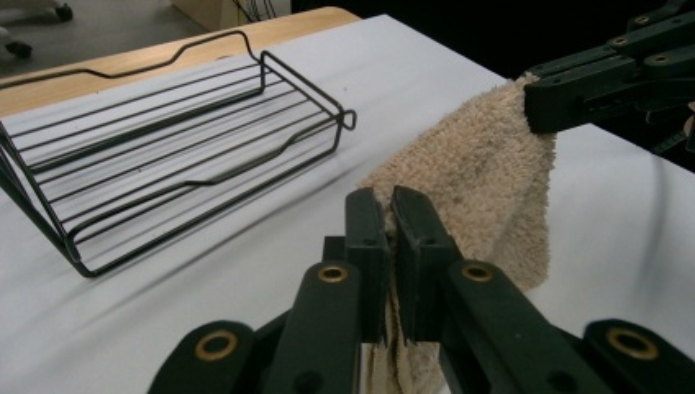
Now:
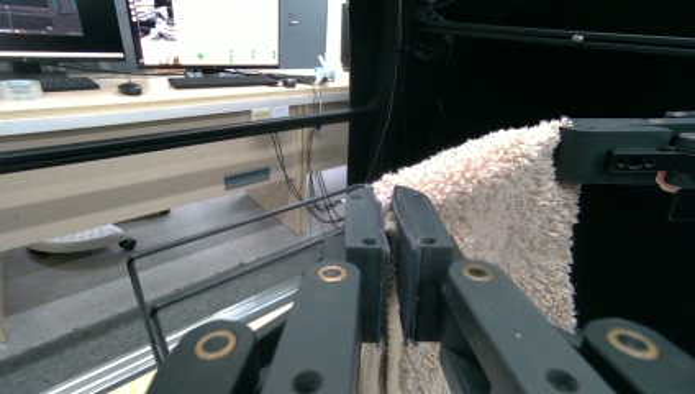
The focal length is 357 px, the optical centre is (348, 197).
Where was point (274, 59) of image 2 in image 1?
out of view
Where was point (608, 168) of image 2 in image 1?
moved
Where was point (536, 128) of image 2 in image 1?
moved
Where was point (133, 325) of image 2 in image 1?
hidden
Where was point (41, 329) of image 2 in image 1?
out of view
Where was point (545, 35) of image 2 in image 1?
out of view
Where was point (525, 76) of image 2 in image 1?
out of view
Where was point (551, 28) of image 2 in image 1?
out of view
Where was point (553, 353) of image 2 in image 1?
on the gripper
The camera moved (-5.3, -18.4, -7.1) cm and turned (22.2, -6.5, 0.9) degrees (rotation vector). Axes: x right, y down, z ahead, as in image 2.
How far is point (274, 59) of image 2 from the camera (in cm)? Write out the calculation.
Same point in image 1: out of view, so can't triangulate
Estimated depth ≈ 175.2 cm
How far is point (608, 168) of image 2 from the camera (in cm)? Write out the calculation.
Same point in image 1: it moved, so can't triangulate
Estimated depth ≈ 14.8 cm
